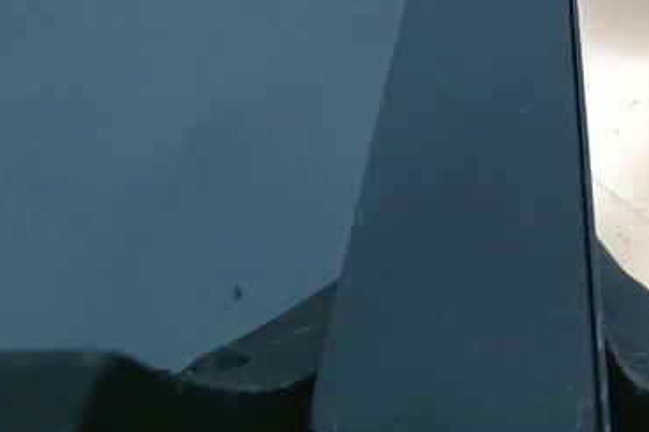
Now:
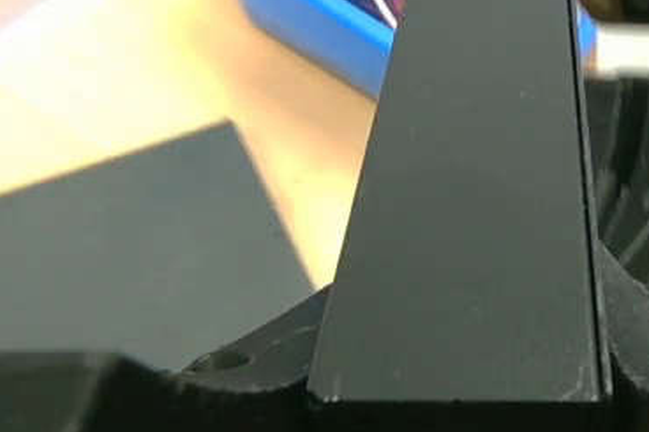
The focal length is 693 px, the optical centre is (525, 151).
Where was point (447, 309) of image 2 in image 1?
moved
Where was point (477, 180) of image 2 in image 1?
moved
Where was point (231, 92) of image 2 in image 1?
out of view
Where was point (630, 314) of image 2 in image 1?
on the gripper
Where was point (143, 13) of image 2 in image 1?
out of view
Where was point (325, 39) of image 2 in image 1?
out of view
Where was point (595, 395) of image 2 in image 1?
on the gripper
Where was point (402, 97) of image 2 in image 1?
moved
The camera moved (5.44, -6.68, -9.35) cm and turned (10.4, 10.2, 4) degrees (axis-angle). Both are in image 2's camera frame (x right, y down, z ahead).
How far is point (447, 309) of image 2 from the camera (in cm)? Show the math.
Match in image 1: it moved, so can't triangulate
Depth by eye ≈ 7.4 cm
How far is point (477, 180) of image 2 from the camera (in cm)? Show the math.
Match in image 1: it moved, so can't triangulate
Depth by eye ≈ 8.8 cm
